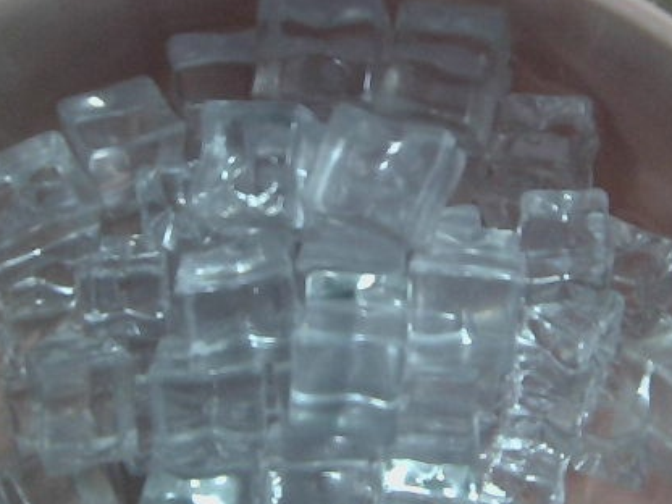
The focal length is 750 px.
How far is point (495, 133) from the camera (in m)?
0.154
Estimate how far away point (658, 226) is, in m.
0.158
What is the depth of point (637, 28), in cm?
10.7
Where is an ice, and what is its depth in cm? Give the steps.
Location: (120, 126)
Edge pixels: (81, 164), (171, 113)
Size in the image = √((171 - 81)² + (164 - 113)²) = 103 px
Physical size ≈ 2.3 cm
Distance from the camera = focal length × physical size / size in the image = 750 × 2.3 / 103 = 16.7 cm
